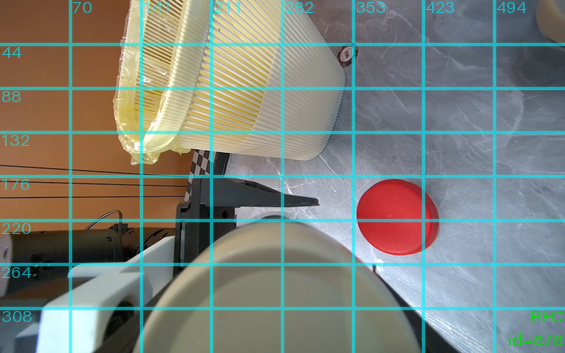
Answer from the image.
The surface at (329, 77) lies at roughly 33.0 cm from the camera.
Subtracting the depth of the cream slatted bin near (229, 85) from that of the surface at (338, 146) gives 18.9 cm.
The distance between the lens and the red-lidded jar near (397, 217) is 18.9 cm.
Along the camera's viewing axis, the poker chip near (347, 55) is 38.0 cm out.
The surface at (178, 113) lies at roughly 16.8 cm from the camera.
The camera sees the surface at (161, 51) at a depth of 33.2 cm.
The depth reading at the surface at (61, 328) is 6.8 cm.
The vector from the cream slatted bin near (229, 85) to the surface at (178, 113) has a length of 5.5 cm.
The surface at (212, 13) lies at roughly 15.8 cm from the camera.
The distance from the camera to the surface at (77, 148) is 54.4 cm.
